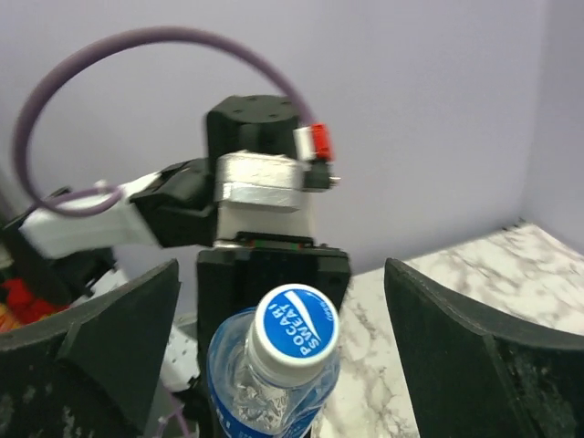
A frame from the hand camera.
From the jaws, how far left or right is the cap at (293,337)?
0.5 cm to the right or so.
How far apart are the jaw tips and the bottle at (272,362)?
approx 4.3 cm
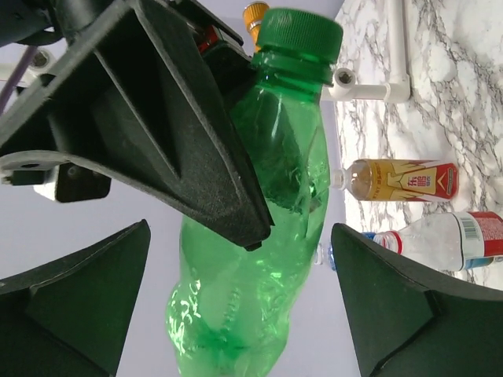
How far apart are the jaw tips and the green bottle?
approx 3.3 cm
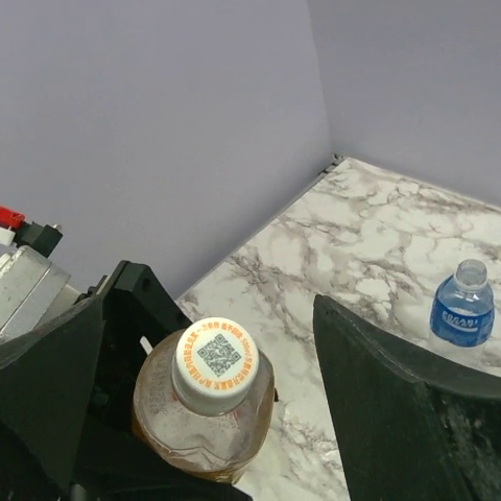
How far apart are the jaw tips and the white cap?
approx 2.0 cm
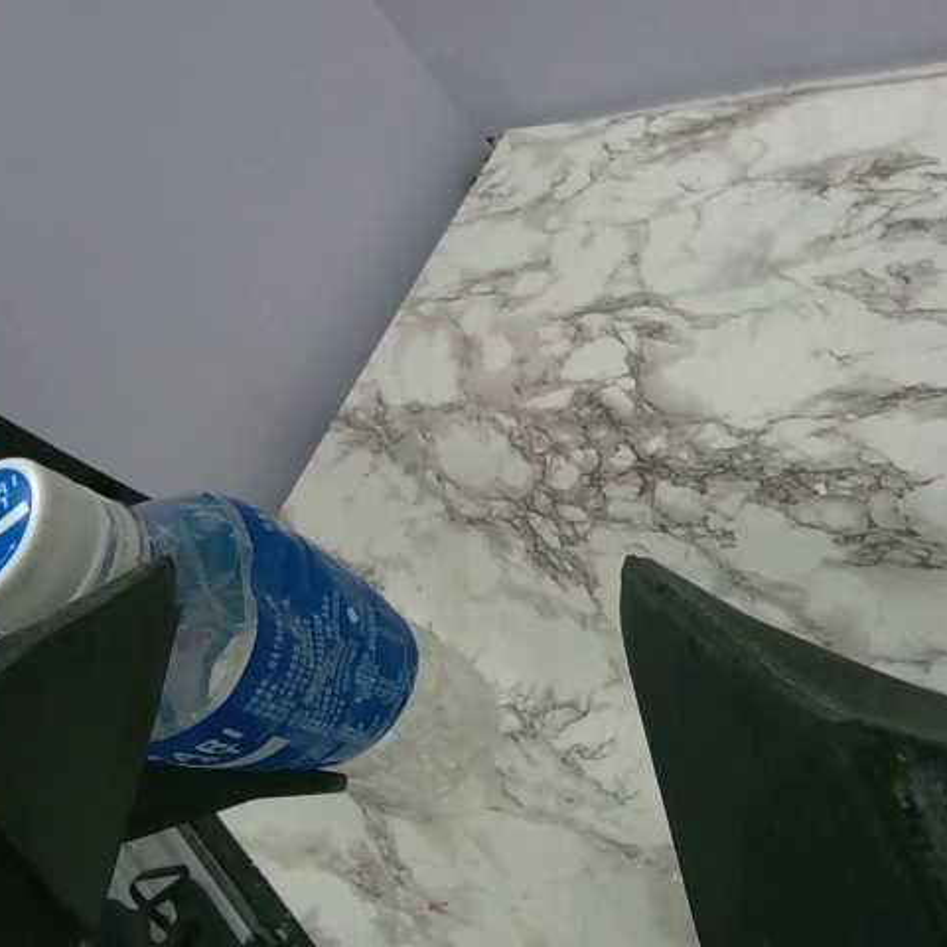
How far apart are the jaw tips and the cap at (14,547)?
approx 6.6 cm
